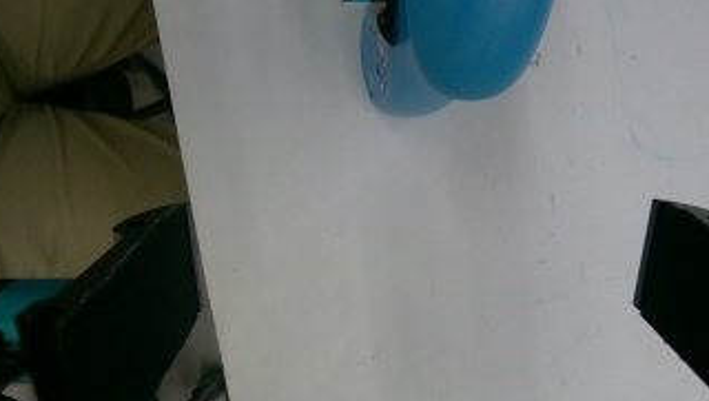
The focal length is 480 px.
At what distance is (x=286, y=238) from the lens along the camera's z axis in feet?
1.037

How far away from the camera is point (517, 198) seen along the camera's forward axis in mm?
323

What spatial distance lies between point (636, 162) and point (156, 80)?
757 millimetres

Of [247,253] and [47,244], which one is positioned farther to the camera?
[47,244]

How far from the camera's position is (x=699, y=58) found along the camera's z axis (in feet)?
1.072

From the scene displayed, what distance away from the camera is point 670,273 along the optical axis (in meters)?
0.087

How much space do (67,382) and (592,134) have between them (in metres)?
0.336

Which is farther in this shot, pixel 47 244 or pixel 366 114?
pixel 47 244

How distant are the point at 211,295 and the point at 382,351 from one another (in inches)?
4.61

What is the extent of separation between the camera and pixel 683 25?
0.326 m

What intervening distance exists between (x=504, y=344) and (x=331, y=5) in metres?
0.254

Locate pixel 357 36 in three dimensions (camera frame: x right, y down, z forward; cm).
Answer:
(0.2, -10.9, 31.6)

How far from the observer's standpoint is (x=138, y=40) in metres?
0.484

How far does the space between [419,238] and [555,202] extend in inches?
3.77

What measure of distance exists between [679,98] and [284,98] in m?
0.272

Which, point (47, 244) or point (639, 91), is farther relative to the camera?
point (47, 244)

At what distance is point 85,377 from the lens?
6.7 cm

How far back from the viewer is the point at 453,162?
32.0 cm

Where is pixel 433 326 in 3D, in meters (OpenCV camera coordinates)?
(0.052, 0.084, 0.321)

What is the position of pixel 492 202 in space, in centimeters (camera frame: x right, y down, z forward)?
(9.3, 0.1, 32.2)

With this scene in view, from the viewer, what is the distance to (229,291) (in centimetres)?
31.5
